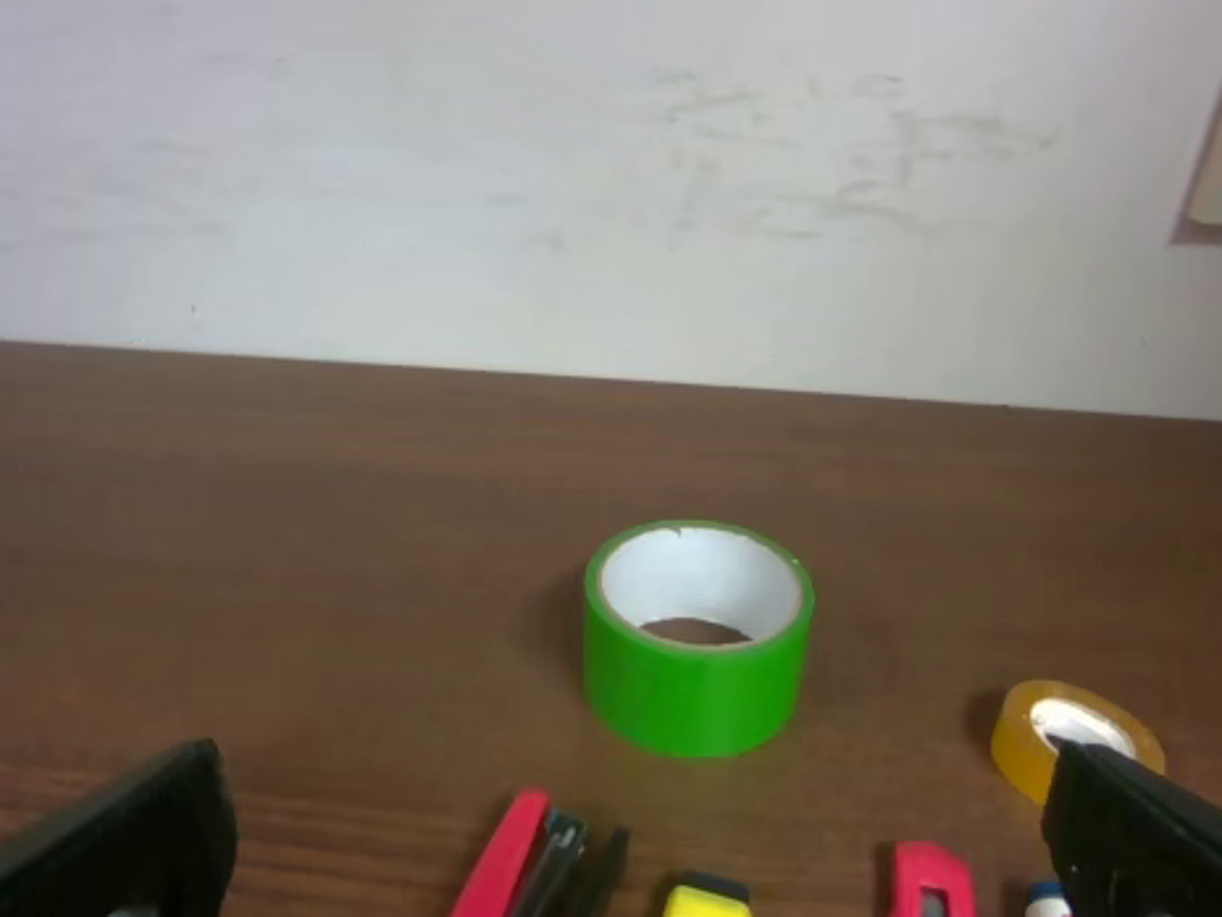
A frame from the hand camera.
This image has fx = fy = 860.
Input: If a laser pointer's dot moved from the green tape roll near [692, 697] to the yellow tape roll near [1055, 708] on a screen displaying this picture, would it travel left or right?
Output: Right
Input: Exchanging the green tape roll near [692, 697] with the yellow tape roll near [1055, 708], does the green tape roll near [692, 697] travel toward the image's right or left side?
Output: Right
